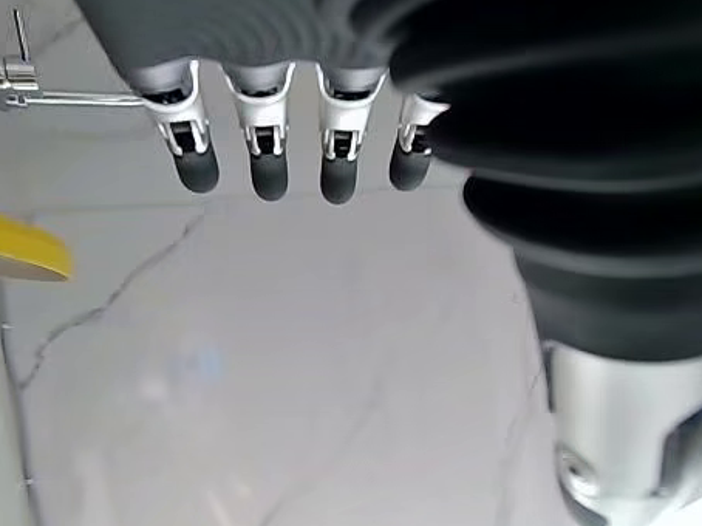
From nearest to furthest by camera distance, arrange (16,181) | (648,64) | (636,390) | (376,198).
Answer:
(648,64)
(636,390)
(16,181)
(376,198)

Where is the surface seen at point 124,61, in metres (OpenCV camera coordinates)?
(-0.042, -0.037, 0.090)

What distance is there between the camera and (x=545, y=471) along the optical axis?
987mm

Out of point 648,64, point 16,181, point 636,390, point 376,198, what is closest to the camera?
point 648,64

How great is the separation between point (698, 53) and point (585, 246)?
0.082 feet

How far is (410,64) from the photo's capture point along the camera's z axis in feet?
0.221

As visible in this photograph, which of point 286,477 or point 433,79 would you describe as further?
point 286,477

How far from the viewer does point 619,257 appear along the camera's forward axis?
6.5cm

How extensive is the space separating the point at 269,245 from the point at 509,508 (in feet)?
2.303

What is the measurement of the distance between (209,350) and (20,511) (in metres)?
0.305

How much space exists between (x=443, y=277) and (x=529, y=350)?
25.4 centimetres

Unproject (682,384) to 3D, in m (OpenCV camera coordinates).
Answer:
(0.053, 0.020, 0.078)

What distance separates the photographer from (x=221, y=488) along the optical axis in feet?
2.386

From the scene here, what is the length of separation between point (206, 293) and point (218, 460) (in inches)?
10.28

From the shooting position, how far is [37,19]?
686 millimetres

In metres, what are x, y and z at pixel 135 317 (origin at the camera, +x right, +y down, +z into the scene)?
(-0.319, 0.081, 0.700)

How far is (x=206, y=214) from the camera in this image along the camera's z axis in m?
0.759

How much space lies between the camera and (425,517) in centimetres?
86.9

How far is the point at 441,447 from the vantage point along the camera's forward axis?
895mm

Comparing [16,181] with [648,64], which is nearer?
[648,64]

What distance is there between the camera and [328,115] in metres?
0.152

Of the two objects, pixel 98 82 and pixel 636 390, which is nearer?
pixel 636 390

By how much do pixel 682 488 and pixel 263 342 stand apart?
2.343ft
